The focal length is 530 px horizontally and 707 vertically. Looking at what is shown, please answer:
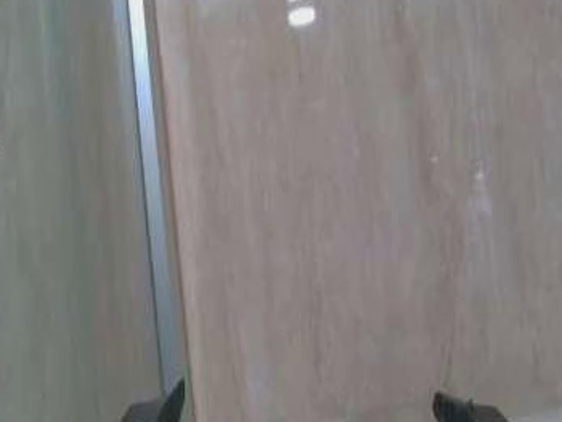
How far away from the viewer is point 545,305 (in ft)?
2.200

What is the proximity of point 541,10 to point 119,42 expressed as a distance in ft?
1.925

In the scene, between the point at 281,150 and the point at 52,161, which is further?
the point at 281,150

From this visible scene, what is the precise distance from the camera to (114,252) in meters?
0.646

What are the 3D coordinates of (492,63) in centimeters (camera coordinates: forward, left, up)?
(72.0, -28.8, 15.1)

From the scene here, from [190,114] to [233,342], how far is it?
0.253 m

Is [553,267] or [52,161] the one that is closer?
[52,161]

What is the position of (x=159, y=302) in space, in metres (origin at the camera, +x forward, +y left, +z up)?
(0.708, 0.166, -0.094)

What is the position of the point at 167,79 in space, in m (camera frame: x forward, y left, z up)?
(0.775, 0.167, 0.143)

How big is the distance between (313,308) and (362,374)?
3.59 inches

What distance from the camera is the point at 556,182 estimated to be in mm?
693

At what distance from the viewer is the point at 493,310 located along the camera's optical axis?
67.6 cm

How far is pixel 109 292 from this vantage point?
621 millimetres

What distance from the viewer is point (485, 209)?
2.282ft

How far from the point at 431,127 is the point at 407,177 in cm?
6.2

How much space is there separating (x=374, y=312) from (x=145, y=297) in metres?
0.310

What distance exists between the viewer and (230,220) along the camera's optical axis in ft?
2.406

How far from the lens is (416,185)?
0.710 meters

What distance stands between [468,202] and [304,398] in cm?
29.5

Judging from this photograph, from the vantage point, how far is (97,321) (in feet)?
1.912

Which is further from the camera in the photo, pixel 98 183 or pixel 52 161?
pixel 98 183
